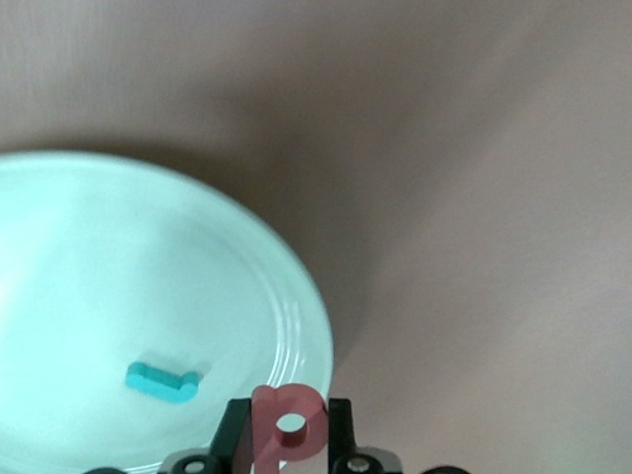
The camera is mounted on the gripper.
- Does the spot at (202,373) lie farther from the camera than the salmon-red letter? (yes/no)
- yes
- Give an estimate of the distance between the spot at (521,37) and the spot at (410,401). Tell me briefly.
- approx 19 cm
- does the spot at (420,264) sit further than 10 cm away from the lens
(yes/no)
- yes
